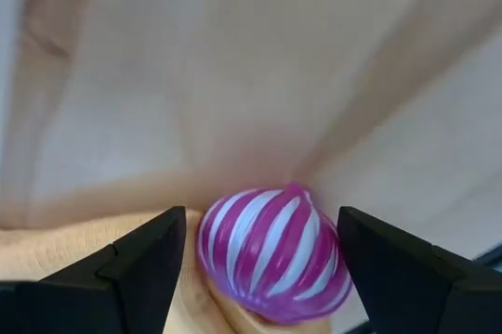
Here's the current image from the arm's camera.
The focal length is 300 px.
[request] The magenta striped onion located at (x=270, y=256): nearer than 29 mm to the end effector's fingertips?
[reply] Yes.
